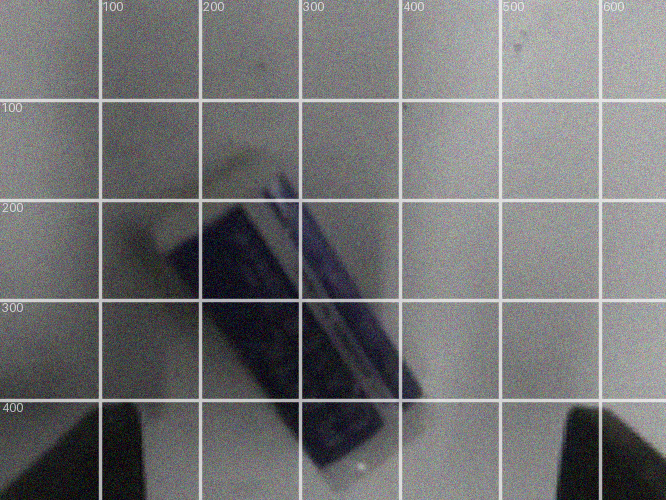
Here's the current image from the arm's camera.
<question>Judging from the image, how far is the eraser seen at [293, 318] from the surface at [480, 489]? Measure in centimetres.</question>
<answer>5.6</answer>
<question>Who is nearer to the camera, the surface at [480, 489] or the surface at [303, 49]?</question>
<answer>surface at [303, 49]</answer>
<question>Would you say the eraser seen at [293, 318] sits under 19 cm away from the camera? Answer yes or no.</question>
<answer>Yes.</answer>
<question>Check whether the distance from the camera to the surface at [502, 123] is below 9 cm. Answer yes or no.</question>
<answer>No.</answer>
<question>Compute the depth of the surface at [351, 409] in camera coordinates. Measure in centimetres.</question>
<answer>14.1</answer>
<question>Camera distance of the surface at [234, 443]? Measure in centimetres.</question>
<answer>15.0</answer>
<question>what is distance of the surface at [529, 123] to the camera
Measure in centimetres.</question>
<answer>14.7</answer>
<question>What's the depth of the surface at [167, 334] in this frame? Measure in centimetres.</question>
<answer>14.1</answer>
